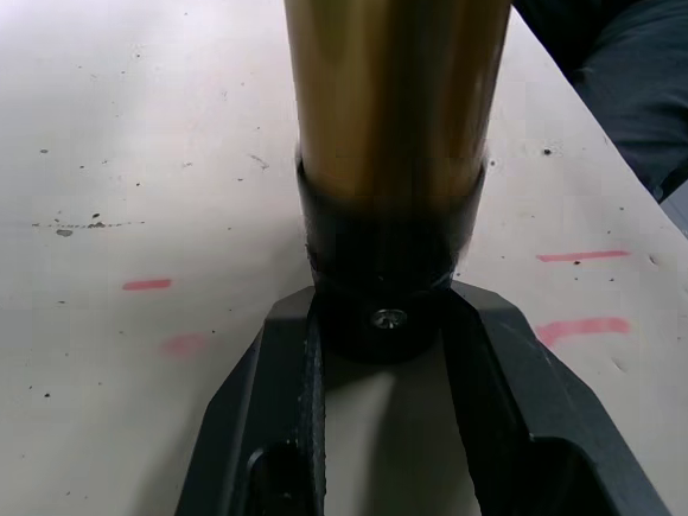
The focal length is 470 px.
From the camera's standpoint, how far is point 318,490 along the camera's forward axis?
6.6cm

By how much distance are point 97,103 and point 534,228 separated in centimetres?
14.8

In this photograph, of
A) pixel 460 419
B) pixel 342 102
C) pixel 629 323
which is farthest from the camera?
pixel 629 323

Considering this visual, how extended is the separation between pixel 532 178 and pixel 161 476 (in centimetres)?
12.0

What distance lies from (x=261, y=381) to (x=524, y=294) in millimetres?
71

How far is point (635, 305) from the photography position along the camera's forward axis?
10.9 cm

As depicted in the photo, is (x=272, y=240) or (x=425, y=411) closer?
(x=425, y=411)

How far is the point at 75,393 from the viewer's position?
0.312 ft

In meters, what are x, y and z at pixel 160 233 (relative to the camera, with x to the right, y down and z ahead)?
(-0.048, -0.007, 0.122)

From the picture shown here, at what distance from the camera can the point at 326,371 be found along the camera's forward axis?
0.09 meters

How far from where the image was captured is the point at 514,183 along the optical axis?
5.36 inches

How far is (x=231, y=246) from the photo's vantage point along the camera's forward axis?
118 mm

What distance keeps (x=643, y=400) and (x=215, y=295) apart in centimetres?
9.3

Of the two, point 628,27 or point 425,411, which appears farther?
point 628,27

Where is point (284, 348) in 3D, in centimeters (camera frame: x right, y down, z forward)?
(-0.9, 1.3, 7.0)

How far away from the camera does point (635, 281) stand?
113 mm

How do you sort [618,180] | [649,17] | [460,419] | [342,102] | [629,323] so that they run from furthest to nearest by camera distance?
[649,17]
[618,180]
[629,323]
[460,419]
[342,102]

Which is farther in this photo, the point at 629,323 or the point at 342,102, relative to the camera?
the point at 629,323

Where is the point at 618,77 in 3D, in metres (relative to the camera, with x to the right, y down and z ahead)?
(0.282, -0.186, 0.479)

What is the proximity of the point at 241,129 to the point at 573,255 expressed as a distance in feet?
0.34

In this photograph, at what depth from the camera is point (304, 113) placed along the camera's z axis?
63 millimetres

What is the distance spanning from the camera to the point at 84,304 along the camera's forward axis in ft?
0.36

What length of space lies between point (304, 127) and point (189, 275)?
0.203 feet
